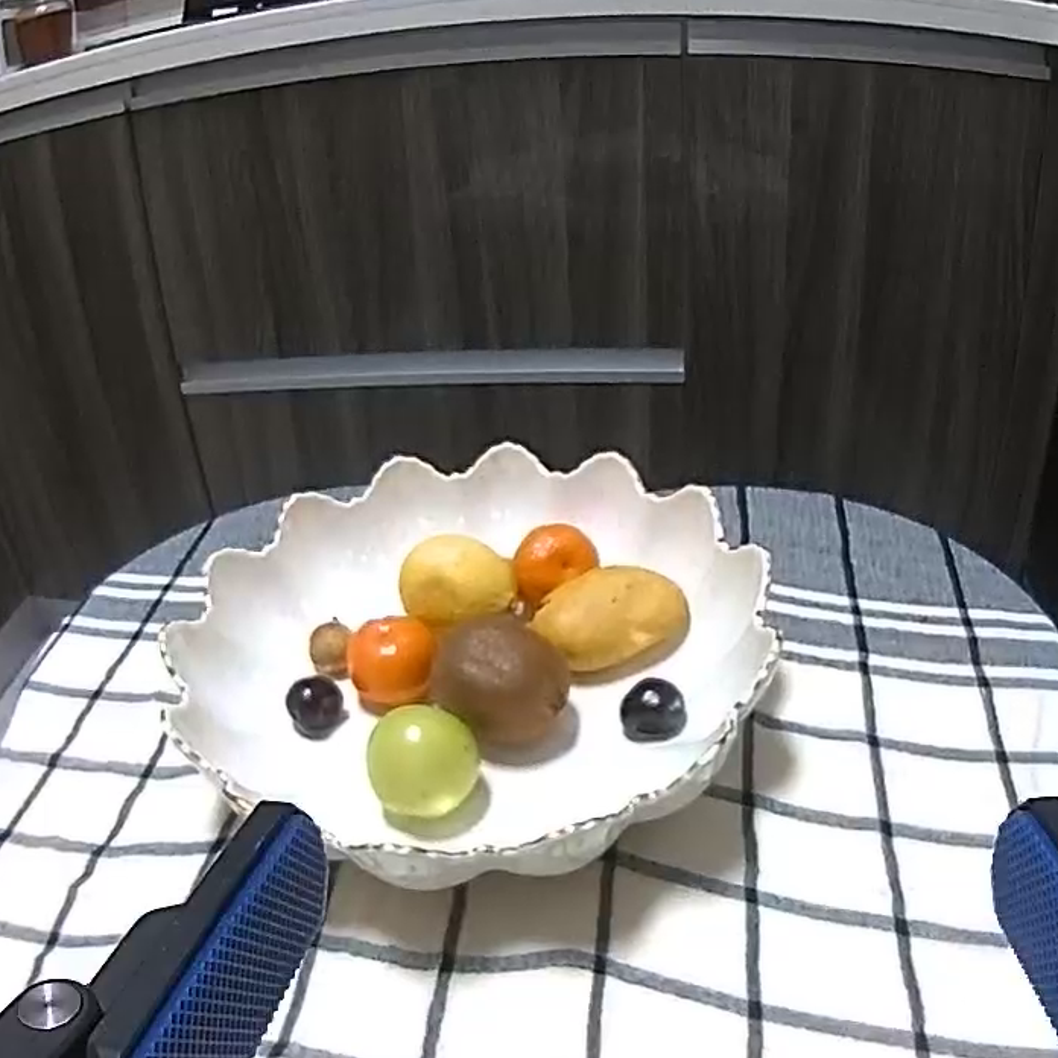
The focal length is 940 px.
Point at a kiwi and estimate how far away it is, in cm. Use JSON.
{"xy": [503, 678], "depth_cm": 40.3}
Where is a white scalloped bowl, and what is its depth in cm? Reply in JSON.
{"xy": [596, 760], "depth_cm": 41.9}
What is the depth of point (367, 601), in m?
0.50
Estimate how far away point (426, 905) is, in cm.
35.9
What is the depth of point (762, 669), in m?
0.38
